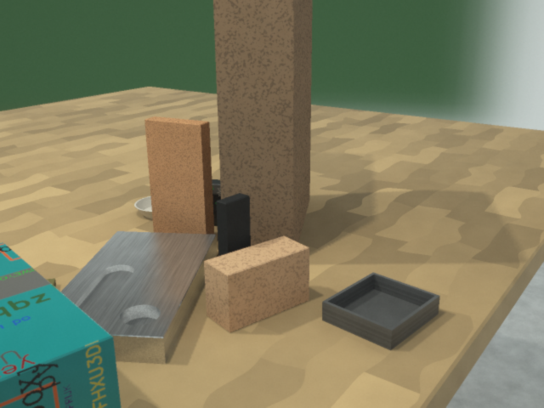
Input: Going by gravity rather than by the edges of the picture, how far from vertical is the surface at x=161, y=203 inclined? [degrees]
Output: 0
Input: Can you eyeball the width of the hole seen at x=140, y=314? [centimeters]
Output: 3
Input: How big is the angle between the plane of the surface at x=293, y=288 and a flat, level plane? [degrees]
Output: 90
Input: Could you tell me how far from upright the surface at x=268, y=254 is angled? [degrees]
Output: 90
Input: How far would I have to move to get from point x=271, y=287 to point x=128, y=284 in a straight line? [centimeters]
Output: 11
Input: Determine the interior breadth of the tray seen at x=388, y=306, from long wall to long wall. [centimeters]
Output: 6
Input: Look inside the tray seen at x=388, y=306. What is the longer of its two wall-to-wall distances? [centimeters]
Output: 6
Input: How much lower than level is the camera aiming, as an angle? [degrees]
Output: 19
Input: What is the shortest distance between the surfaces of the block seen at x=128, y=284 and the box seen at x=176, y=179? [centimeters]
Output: 1
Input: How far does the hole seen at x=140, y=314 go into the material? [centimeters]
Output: 1
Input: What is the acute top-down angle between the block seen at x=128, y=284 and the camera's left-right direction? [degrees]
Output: 84
